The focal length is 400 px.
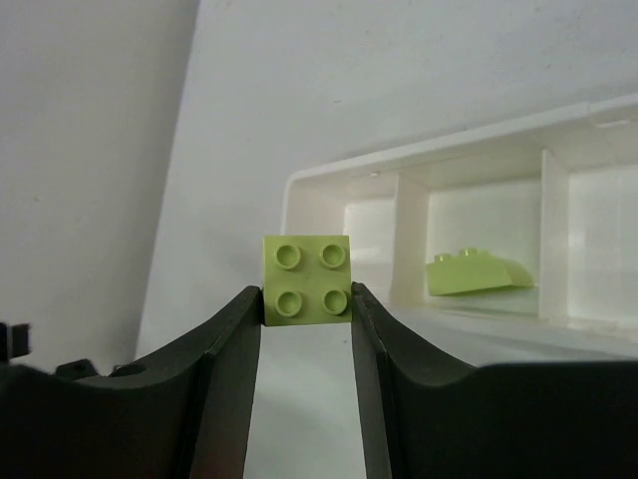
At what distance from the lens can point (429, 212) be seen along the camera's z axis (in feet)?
0.885

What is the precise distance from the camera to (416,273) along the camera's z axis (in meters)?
0.260

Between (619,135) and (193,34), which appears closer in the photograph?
(619,135)

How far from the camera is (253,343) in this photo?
0.399 ft

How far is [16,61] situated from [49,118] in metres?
0.082

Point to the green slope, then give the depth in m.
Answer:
(477, 272), 0.206 m

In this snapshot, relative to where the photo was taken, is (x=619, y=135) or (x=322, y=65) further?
(x=322, y=65)

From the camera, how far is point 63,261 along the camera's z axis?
0.638 metres

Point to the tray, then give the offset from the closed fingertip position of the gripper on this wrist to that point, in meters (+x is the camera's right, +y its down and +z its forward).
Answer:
(334, 182), offset (0.015, -0.063, 0.136)

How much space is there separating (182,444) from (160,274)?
602 millimetres

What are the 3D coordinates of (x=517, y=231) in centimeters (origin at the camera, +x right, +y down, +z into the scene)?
(11.3, -0.7, 22.5)

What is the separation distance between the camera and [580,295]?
0.199 metres

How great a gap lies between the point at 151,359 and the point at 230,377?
0.019 metres

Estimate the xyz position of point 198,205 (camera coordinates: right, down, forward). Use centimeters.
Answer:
(-17.1, -5.2, 55.2)

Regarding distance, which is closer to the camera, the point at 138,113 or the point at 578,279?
the point at 578,279

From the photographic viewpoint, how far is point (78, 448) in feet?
0.135

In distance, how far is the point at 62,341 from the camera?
655 mm

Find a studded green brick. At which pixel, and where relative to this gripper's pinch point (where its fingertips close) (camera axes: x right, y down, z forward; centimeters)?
(306, 279), offset (0.0, -0.6, -0.6)

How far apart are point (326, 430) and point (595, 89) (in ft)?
0.977

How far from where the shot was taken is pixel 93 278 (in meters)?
0.672
